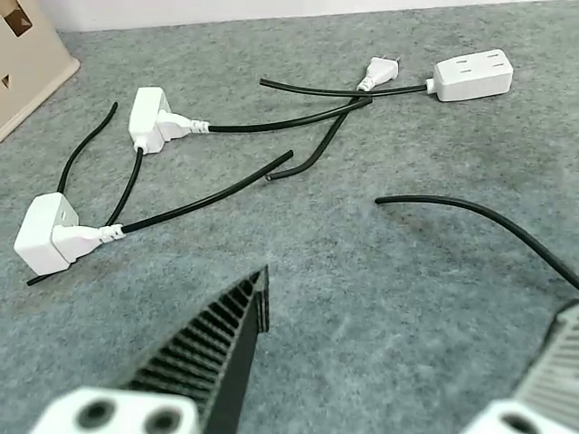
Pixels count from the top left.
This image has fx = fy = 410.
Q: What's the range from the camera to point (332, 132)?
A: Maybe 11.7 inches.
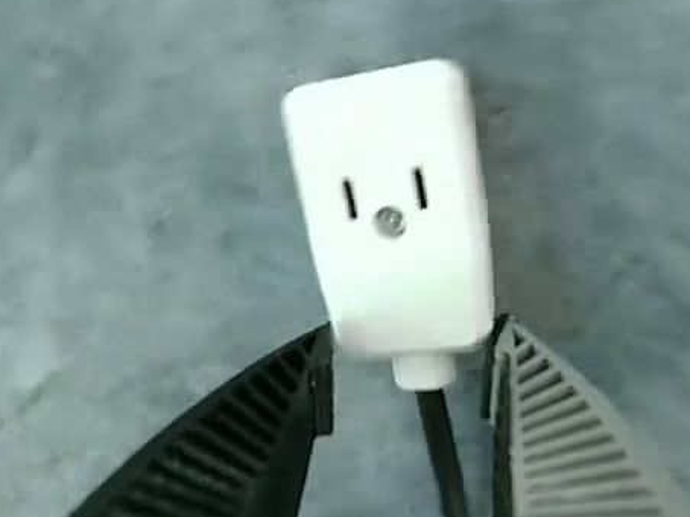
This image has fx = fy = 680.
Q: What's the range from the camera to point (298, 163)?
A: Maybe 4.5 inches.
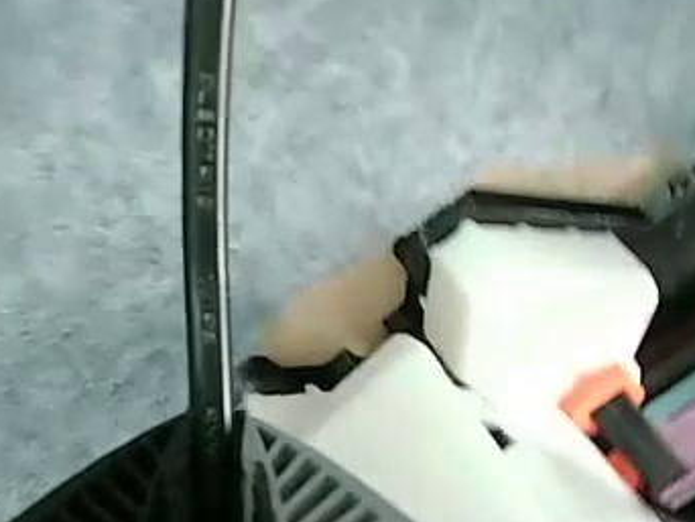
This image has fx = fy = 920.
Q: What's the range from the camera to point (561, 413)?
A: Maybe 8.6 inches.
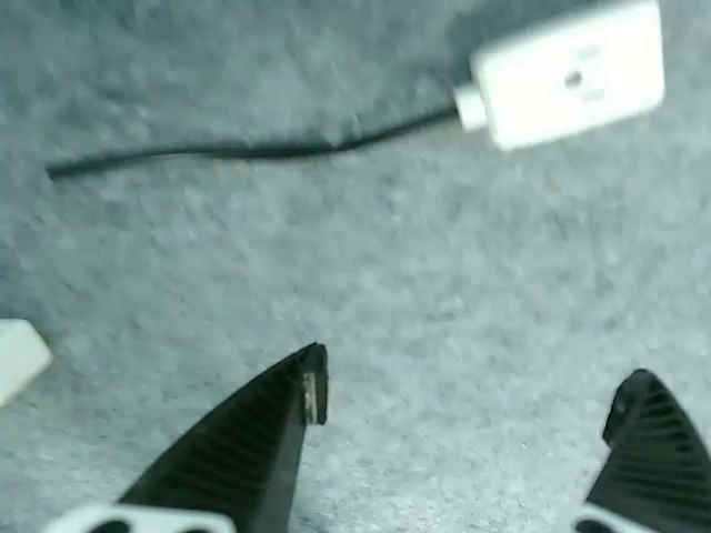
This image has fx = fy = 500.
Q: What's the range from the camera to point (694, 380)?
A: Maybe 8.2 inches.
